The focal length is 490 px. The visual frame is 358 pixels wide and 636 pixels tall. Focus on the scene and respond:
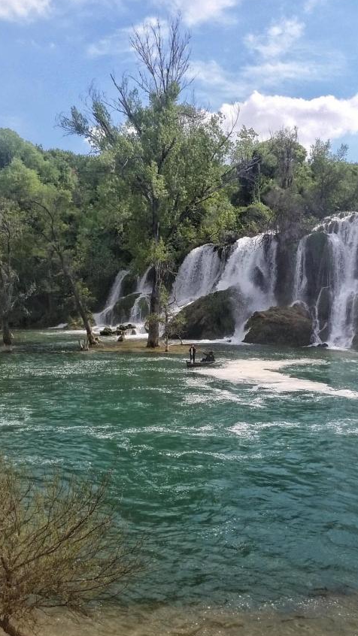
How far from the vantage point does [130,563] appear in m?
6.93

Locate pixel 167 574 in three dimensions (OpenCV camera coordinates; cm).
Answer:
(-17, 373, 707)

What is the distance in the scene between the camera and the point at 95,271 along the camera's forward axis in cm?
5367

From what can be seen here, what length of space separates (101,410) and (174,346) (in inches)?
662

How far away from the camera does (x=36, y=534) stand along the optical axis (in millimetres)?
4425

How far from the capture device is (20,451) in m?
12.0

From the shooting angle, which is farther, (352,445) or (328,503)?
(352,445)

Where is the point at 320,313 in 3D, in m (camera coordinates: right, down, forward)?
(10.01, -0.29, 34.80)

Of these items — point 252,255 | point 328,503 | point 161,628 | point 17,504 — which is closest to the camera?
point 17,504

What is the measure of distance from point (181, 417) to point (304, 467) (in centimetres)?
502

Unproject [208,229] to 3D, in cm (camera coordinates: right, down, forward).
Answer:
(195, -577, 3256)

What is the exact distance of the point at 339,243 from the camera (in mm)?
36447

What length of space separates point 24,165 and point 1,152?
7340 millimetres

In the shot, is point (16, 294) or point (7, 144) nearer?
point (16, 294)

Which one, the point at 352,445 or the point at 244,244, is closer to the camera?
the point at 352,445

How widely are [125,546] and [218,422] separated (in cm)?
735

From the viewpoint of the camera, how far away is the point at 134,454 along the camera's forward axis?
12092 millimetres

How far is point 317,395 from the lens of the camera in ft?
59.3

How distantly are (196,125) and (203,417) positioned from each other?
2183 cm

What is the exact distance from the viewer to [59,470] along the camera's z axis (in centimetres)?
1054

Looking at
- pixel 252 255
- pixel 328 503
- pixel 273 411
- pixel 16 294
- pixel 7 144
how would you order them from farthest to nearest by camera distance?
pixel 7 144, pixel 16 294, pixel 252 255, pixel 273 411, pixel 328 503

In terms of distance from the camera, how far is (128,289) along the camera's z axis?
50.4 m

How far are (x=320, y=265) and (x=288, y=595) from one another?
1264 inches
